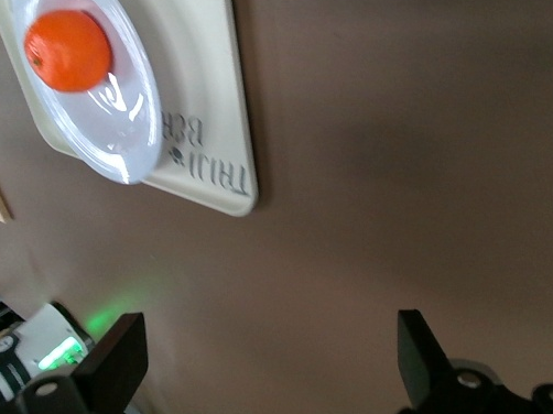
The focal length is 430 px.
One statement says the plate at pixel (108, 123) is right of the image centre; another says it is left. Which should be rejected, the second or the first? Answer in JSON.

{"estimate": "the first"}

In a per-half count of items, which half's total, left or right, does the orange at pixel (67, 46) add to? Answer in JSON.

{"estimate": "left"}

